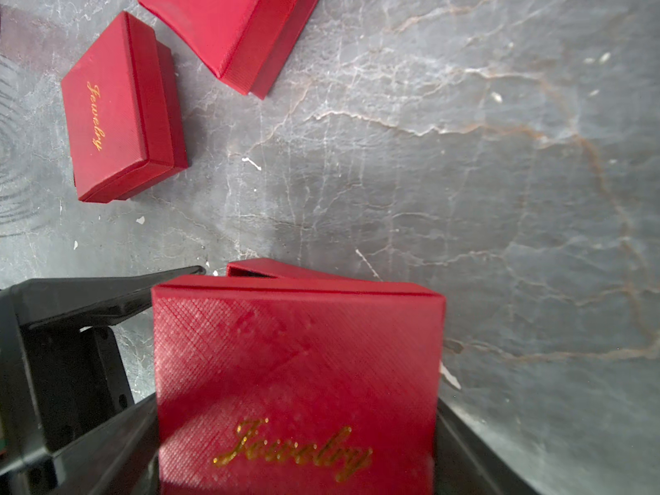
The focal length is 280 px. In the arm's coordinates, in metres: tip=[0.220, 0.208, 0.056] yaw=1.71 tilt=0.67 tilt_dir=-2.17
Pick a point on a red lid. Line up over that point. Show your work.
Red lid: pixel (297, 364)
Going straight down, the gripper lands at: (292, 404)
Gap right in the picture ≈ 0.010 m
Gap up in the picture ≈ 0.021 m
Picture right, in the arm's axes = (cos(yaw), sin(yaw)) = (cos(1.71), sin(1.71)) = (-0.139, 0.990)
Picture up, in the arm's axes = (-sin(yaw), cos(yaw)) = (-0.990, -0.139)
Move = gap right · picture right + gap up · picture up = 0.010 · (-0.139, 0.990) + 0.021 · (-0.990, -0.139) = (-0.022, 0.007) m
Goal = tip + move = (0.220, 0.208) + (-0.022, 0.007) = (0.198, 0.215) m
Length of the move = √((-0.022)² + 0.007²) = 0.023 m
Lined up before moving (within 0.02 m)? 0.023 ≥ 0.02, so no
